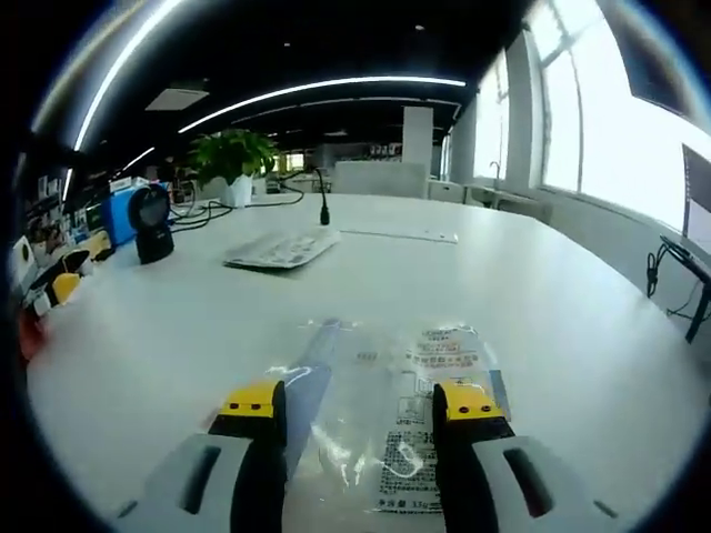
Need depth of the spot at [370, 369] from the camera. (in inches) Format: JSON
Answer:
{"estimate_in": 5.5}
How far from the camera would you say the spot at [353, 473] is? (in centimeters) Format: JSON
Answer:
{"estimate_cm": 7.8}
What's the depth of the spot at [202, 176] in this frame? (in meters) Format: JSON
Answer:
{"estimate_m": 0.634}
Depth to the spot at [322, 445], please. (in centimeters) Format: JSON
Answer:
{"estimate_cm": 9.1}
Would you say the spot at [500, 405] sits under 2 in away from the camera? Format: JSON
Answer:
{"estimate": false}
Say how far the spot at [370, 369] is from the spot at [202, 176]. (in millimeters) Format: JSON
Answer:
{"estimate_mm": 879}
